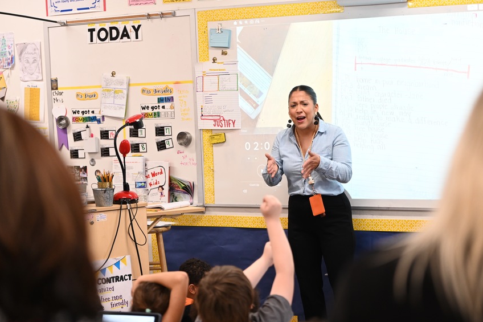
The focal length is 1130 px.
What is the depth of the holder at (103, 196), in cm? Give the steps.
Endpoints: (93, 194), (114, 194)
Real span ≈ 11.6 cm
Span in the image = 114 − 93 = 21 px
Distance from the camera = focal length × real span / span in the image = 1130 × 11.6 / 21 = 624.2 cm
